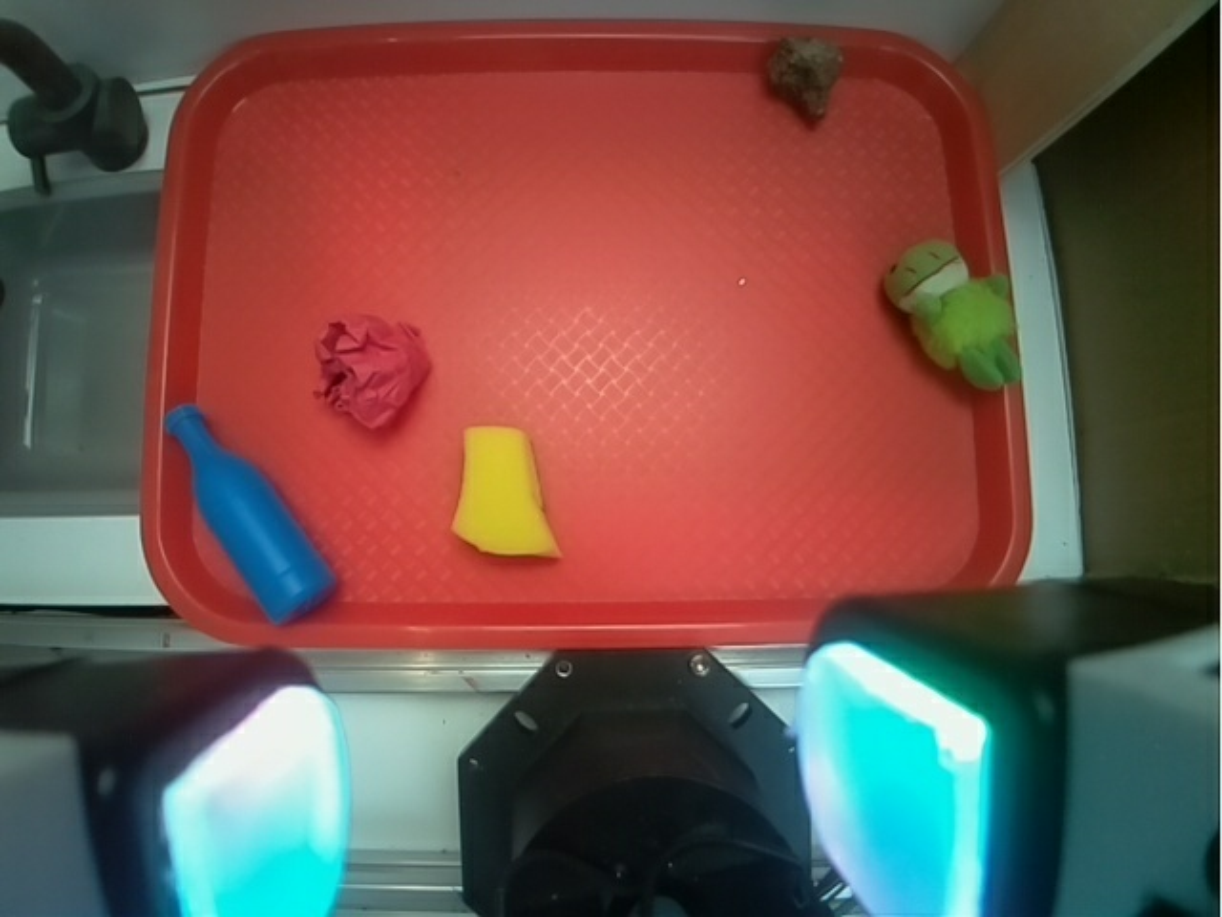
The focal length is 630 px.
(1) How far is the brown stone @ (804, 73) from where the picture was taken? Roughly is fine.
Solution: approx. 30 centimeters
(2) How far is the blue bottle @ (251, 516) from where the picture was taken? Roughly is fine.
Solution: approx. 27 centimeters
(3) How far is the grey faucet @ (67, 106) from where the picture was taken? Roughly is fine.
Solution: approx. 28 centimeters
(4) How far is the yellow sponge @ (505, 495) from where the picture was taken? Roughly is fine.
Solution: approx. 26 centimeters
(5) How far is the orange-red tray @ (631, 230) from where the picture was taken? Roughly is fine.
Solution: approx. 30 centimeters
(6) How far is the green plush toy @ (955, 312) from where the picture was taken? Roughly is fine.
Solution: approx. 28 centimeters
